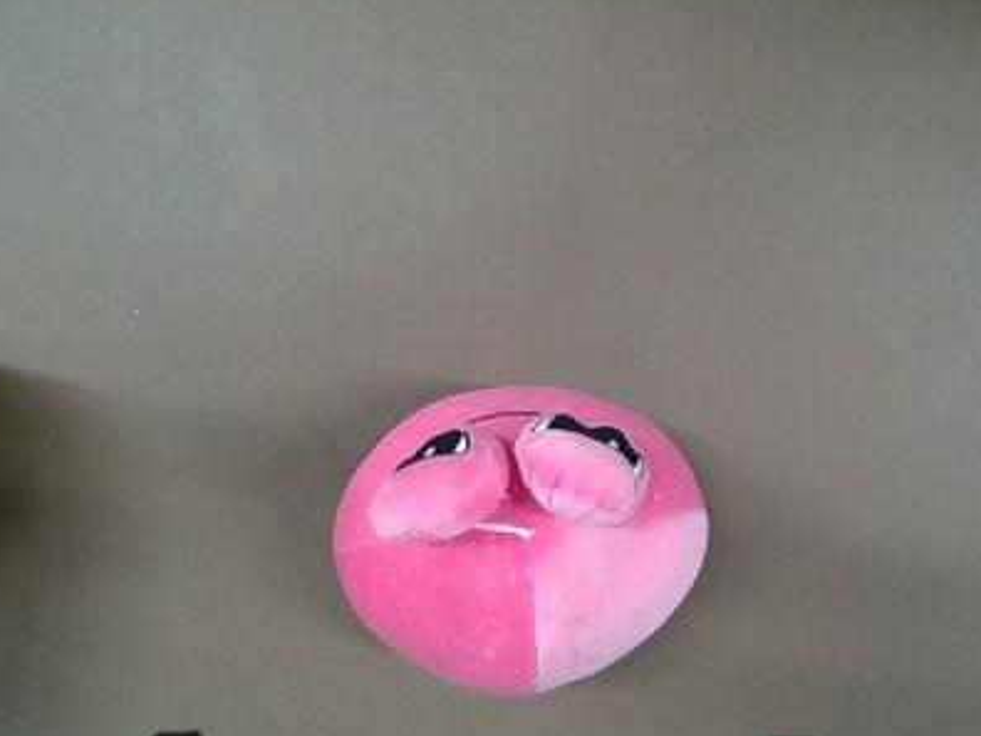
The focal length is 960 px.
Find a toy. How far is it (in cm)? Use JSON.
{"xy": [523, 543], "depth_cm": 41.5}
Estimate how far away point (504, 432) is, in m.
0.42
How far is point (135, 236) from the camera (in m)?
0.55
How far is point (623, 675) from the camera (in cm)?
57.2
